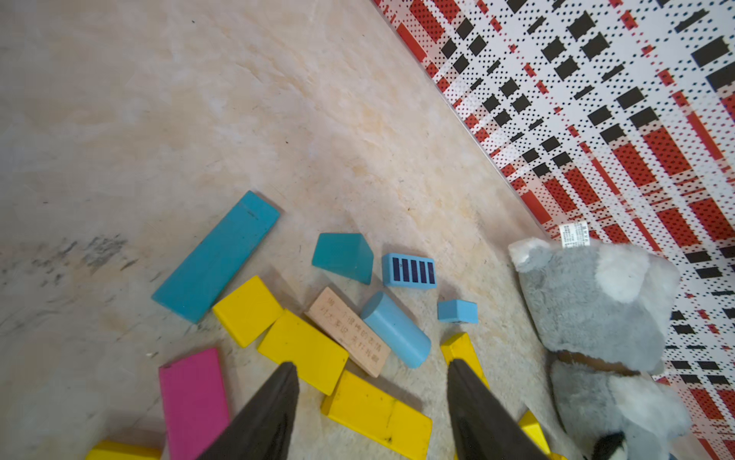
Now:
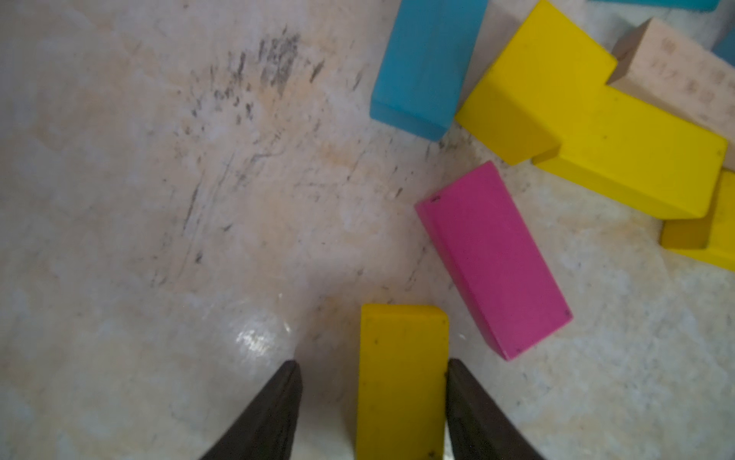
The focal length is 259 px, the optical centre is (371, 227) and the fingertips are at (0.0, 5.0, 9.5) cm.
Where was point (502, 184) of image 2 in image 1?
[222, 362]
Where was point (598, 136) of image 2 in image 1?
[282, 342]
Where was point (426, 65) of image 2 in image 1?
[195, 285]
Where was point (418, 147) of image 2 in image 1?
[182, 326]
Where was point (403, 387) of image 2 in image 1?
out of view
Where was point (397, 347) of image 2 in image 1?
out of view
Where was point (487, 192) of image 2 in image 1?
[205, 367]
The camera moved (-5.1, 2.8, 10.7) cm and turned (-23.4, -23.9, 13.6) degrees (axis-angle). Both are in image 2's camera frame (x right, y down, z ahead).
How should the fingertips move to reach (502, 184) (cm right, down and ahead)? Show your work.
Same point in image 1: (222, 362)
Lens distortion: small
With the camera's turn undone = (222, 362) rotated by (23.4, 23.9, -13.6) degrees = (369, 251)
Shift in x = 369 − 502 = -133 px
Pixels from centre = 369 − 371 = -2 px
Depth = (focal length × move right − pixels from centre × move ahead) ÷ shift = (259 × (-5.1) − (-2) × 10.7) ÷ (-133) = (-1320.9 − (-21.4)) ÷ (-133) = -1299.5 ÷ (-133) = 9.8 cm
Right of the camera = (x − centre x) × depth ÷ focal length = (502 − 371) × 9.8 ÷ 259 = 5.0 cm
Down from the camera = (y − centre y) × depth ÷ focal length = (184 − 227) × 9.8 ÷ 259 = -1.6 cm
Offset = (right, down, depth) − fingertips = (5.0, -1.6, 9.8) − (0.0, 5.0, 9.5) = (5.0, -6.6, 0.3) cm
Between the fingers? no
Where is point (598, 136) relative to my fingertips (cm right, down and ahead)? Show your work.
Same point in image 1: (282, 342)
Lens distortion: small
With the camera's turn undone = (282, 342) rotated by (23.4, 23.9, -13.6) degrees = (411, 230)
Shift in x = 411 − 598 = -187 px
Pixels from centre = 411 − 371 = 40 px
Depth = (focal length × move right − pixels from centre × move ahead) ÷ shift = (259 × (-5.1) − 40 × 10.7) ÷ (-187) = (-1320.9 − 428) ÷ (-187) = -1748.9 ÷ (-187) = 9.4 cm
Right of the camera ≈ 8.2 cm
Down from the camera ≈ -3.1 cm
Offset = (right, down, depth) − fingertips = (8.2, -3.1, 9.4) − (0.0, 5.0, 9.5) = (8.2, -8.1, -0.1) cm
Between the fingers? no
